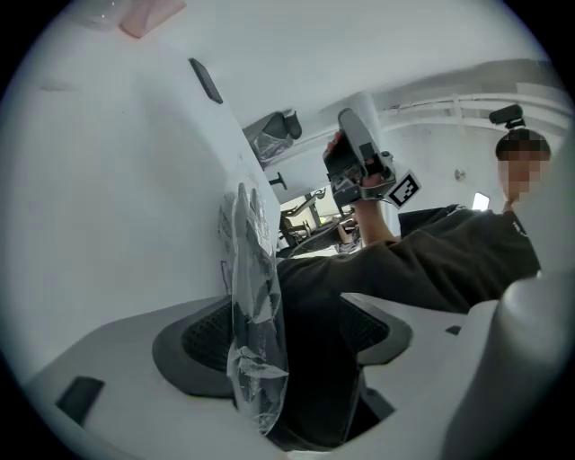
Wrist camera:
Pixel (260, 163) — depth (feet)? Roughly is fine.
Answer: 5 feet.
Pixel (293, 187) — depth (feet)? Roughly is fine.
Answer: 7 feet.
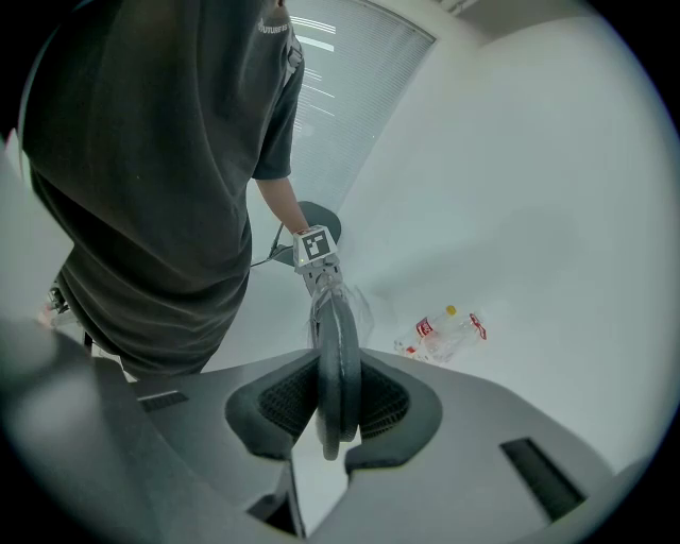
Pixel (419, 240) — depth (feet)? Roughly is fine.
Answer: 2 feet.
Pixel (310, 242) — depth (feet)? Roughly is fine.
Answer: 1 foot.
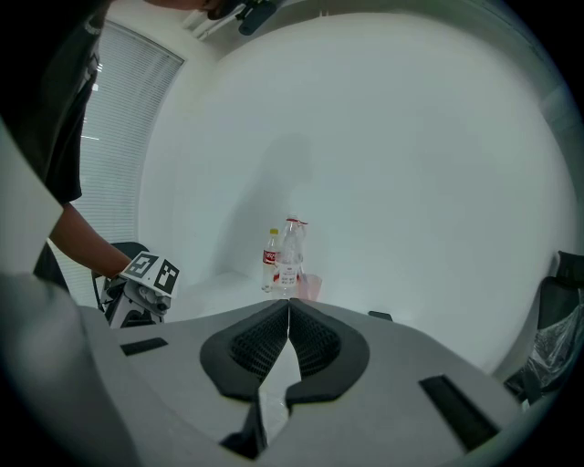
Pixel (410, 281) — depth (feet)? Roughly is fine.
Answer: 1 foot.
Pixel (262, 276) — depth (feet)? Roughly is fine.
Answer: 2 feet.
